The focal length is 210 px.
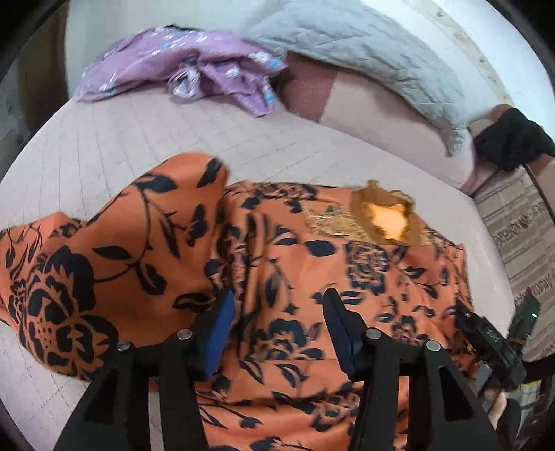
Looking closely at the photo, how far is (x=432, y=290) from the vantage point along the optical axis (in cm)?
21.2

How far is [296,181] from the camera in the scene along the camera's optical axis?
0.871 ft

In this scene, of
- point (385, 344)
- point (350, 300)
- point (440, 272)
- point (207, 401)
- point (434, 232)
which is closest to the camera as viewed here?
point (385, 344)

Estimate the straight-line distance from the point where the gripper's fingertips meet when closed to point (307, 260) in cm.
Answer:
6.1

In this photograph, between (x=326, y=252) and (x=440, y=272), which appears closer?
(x=326, y=252)

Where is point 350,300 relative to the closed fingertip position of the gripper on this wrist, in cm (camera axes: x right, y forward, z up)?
(6.6, 5.0, -2.0)

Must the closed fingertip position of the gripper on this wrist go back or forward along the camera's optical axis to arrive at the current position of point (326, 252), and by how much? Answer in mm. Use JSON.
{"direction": "forward", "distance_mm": 65}

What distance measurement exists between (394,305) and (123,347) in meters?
0.223

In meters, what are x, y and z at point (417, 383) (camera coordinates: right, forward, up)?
(0.049, 0.051, -0.051)

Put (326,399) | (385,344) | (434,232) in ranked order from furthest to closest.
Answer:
(434,232), (326,399), (385,344)

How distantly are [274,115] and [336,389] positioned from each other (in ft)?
1.364

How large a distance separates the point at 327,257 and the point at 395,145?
1.508 feet

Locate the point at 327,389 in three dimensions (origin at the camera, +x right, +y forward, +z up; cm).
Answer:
(3.9, 13.5, -11.7)

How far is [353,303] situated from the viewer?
0.179m

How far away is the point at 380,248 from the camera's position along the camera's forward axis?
22.8cm

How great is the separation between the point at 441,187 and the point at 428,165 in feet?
0.256

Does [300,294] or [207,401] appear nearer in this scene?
[207,401]

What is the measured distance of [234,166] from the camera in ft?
0.803

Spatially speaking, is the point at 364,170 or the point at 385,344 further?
the point at 364,170

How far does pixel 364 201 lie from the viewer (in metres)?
0.261

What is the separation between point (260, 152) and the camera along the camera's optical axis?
0.274 m

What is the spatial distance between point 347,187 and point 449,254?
228 mm

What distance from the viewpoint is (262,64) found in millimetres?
262

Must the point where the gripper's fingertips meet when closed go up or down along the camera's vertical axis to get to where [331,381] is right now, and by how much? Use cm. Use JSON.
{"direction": "down", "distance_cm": 7.7}

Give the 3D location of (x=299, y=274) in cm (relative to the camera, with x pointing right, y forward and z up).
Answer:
(1.8, 17.4, -2.8)

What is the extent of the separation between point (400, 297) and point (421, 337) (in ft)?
0.197

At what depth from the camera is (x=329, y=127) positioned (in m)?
0.429
